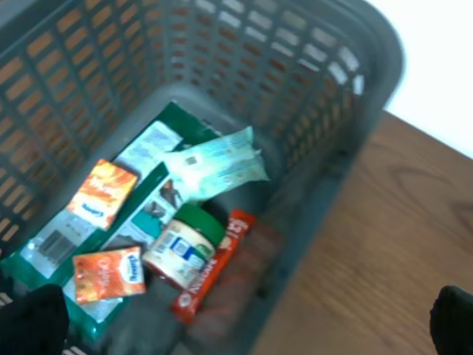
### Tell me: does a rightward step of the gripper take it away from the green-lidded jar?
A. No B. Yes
B

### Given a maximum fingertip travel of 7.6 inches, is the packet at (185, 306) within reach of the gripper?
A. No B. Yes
A

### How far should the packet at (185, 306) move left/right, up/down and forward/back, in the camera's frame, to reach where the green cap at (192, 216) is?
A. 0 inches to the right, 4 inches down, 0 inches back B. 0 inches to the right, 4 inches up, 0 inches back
B

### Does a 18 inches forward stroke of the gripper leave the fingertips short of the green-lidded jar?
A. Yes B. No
B

